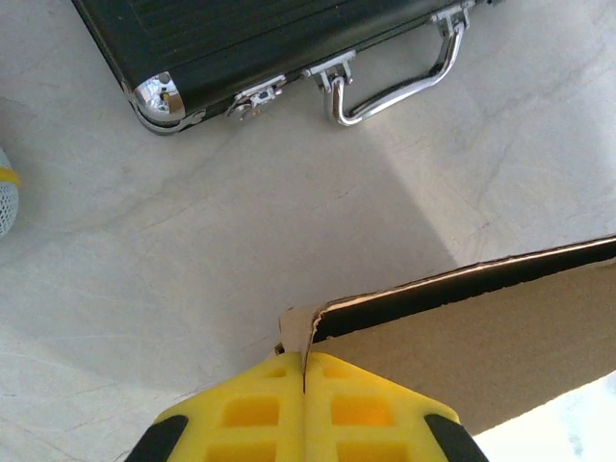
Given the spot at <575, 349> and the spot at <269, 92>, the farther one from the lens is the spot at <269, 92>.
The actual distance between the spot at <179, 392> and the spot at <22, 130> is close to 158 millimetres.
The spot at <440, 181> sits 271 millimetres from the camera.
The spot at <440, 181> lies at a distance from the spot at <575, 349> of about 150 millimetres.
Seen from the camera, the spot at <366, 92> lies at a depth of 244 millimetres.
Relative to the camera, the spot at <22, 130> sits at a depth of 181 millimetres.
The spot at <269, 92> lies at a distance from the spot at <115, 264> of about 120 millimetres.
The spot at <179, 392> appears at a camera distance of 212 millimetres.
